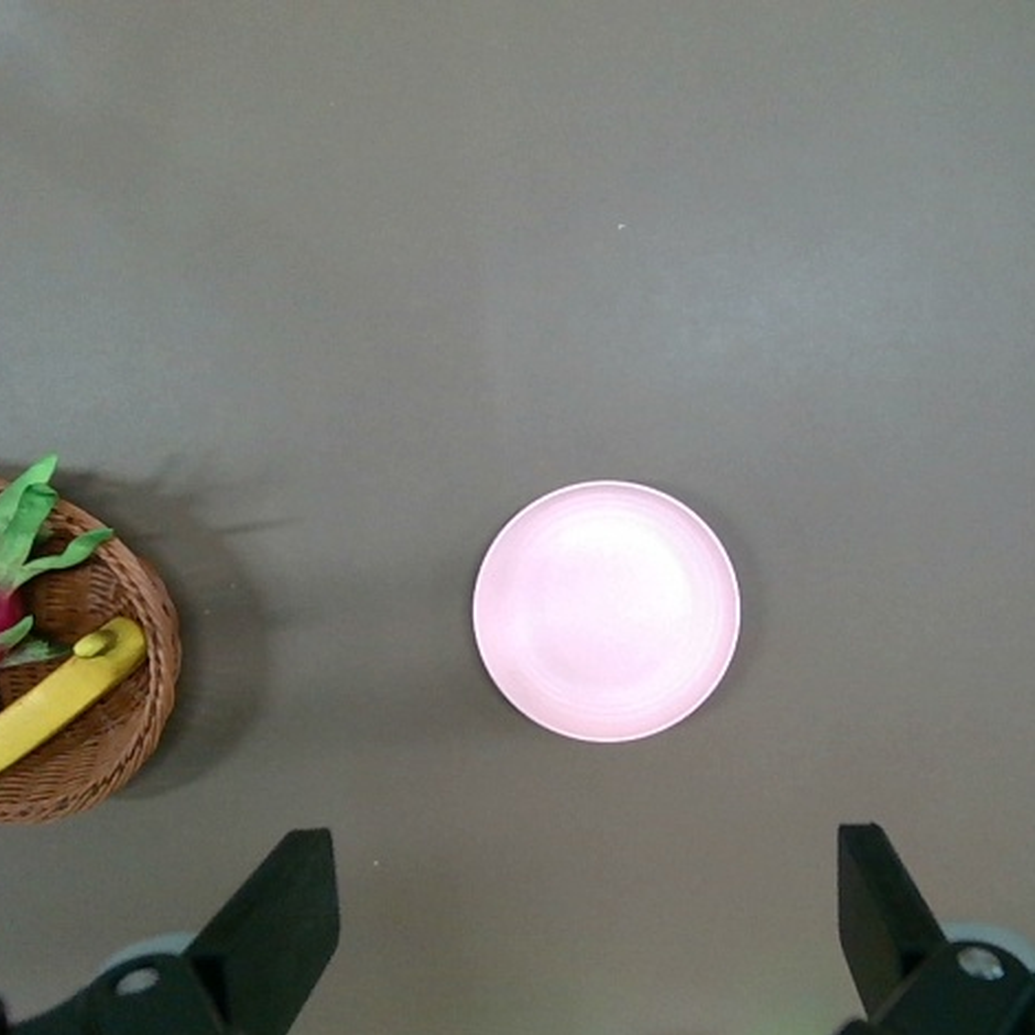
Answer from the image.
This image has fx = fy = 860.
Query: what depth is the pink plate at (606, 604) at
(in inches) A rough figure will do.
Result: Depth: 25 in.
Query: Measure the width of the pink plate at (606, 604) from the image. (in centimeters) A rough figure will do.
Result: About 20 cm across.
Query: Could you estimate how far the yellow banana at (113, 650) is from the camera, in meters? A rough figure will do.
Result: I'd estimate 0.57 m.
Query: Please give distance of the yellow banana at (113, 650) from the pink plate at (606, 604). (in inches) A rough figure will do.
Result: 13 in or so.
